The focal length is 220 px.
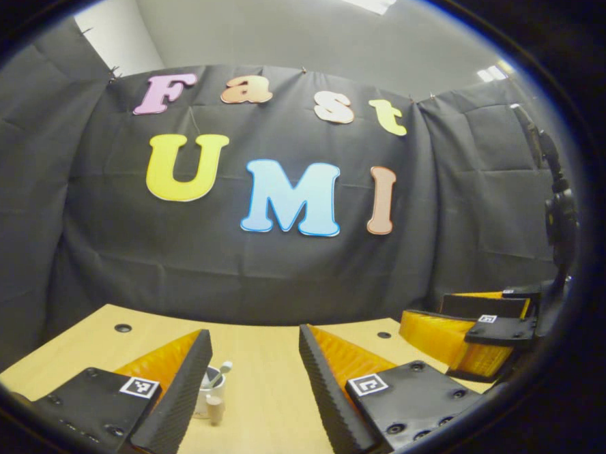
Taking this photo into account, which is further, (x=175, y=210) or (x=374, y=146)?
(x=374, y=146)

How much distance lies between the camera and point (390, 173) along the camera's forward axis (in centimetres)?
112.0

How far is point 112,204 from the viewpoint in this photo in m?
0.71

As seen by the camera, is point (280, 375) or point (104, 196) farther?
point (104, 196)

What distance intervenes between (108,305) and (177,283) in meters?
0.35

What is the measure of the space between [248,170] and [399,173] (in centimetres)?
84.2

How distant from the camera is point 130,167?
2.443 feet

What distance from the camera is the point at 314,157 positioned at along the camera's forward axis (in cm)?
101.2

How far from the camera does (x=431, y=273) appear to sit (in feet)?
3.85

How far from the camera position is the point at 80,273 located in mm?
615

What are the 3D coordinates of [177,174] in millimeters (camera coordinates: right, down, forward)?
(-539, -274, 820)

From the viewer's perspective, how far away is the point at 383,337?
756mm

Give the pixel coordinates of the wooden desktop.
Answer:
(261, 403)

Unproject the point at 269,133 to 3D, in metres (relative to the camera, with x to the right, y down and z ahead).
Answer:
(-0.142, -0.516, 0.960)

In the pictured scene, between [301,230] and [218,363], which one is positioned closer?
[218,363]

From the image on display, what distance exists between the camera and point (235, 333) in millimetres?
688

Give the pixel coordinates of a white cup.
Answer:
(215, 390)

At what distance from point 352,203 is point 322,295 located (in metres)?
0.51

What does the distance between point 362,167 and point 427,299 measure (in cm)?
96.0
